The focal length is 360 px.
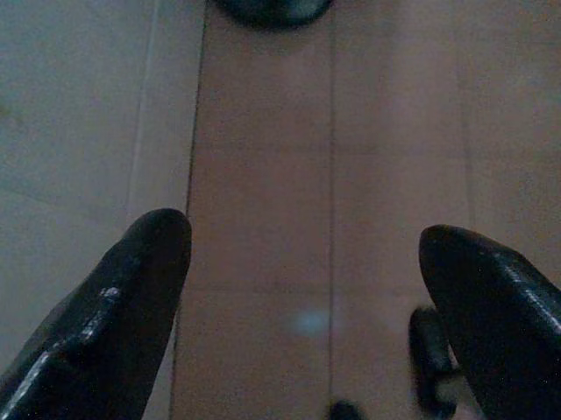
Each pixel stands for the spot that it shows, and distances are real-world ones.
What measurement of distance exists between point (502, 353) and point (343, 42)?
0.793m

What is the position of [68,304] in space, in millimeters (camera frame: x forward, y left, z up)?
(61, 37, -16)

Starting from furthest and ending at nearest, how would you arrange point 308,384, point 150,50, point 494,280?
1. point 308,384
2. point 150,50
3. point 494,280

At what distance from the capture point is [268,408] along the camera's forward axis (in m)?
0.629

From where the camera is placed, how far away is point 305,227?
0.685 m

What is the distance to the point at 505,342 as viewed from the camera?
2.65 inches

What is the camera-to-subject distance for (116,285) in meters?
0.063

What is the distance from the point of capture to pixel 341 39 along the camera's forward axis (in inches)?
29.82

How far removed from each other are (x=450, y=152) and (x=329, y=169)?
0.816 ft

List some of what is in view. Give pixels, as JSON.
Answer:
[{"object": "reddish-brown tiled floor", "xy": [264, 176]}]

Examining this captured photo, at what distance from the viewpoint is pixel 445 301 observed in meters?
0.089

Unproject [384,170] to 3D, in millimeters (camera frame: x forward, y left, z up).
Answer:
(706, -200, 77)

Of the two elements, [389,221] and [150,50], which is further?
[389,221]

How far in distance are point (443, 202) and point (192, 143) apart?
50.4cm

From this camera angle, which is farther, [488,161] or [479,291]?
[488,161]

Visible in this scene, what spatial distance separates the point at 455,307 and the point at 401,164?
0.662m

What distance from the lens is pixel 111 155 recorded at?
0.346 m

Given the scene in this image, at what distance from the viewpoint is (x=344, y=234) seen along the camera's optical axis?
68.2 centimetres
